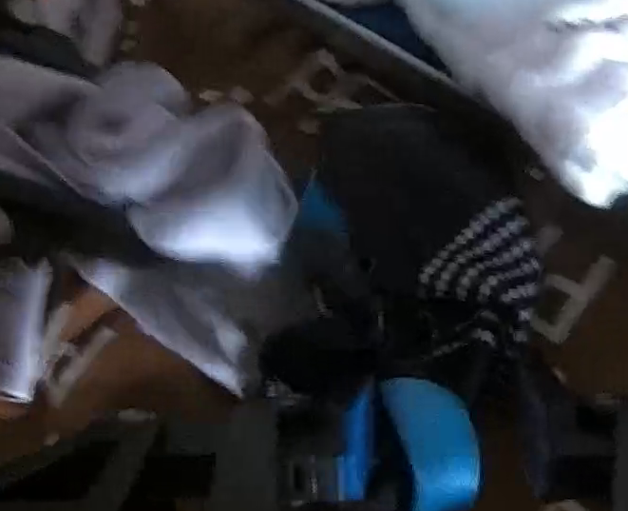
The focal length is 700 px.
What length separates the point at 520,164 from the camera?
17.3 centimetres

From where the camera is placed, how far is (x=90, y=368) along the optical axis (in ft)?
0.570

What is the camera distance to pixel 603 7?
0.136 meters

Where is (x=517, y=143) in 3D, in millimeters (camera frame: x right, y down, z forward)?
(51, -28, 170)

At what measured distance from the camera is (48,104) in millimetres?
145

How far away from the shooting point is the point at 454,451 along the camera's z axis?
126 mm

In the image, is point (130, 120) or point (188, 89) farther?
point (188, 89)

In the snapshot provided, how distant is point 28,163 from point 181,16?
10.7 cm

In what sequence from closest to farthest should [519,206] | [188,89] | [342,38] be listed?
1. [519,206]
2. [342,38]
3. [188,89]

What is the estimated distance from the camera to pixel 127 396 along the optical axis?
0.559 feet

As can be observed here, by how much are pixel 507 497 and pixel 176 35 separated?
0.561 ft

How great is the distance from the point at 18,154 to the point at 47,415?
0.073 m

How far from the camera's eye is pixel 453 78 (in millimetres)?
162

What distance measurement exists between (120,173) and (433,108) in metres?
0.083

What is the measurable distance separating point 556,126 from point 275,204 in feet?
0.202

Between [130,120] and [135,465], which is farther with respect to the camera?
[130,120]

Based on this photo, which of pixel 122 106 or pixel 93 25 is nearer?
pixel 122 106

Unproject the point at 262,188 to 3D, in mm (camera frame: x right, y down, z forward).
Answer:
(-11, -14, 150)

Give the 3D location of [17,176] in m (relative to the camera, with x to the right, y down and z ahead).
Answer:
(-0.060, -0.015, 0.132)

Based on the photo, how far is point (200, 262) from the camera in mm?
152

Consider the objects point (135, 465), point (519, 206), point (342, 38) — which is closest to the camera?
point (135, 465)

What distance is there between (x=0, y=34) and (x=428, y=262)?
109 millimetres

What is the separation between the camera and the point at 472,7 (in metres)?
0.151
